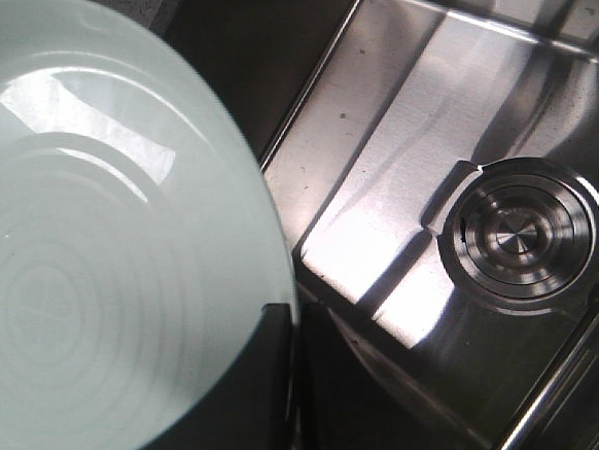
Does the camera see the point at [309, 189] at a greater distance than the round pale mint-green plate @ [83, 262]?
yes
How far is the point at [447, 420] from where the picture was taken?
17.9 in, roughly.
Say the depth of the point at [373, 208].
That's 21.0 in.
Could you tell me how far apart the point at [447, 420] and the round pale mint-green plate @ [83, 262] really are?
The distance is about 15.4 in.
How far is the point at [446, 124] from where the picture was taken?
Around 20.1 in.
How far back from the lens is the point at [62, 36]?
It's about 6.0 in away.
